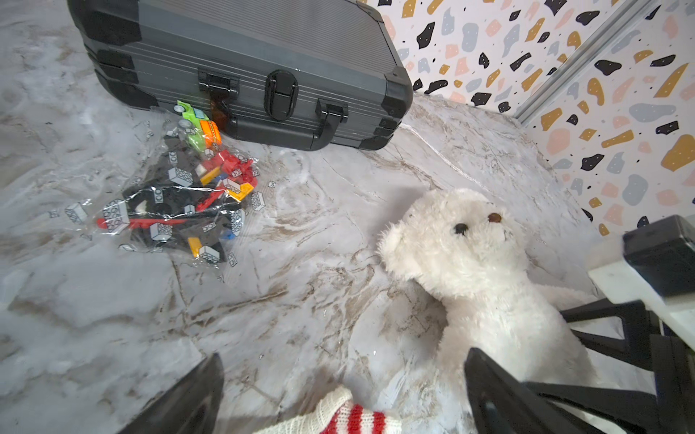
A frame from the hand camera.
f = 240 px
[INFO] end effector lateral offset to the small green-and-orange toy truck at 197,126: 0.14 meters to the left
[INFO] the small green-and-orange toy truck at 197,126 depth value: 0.25 meters
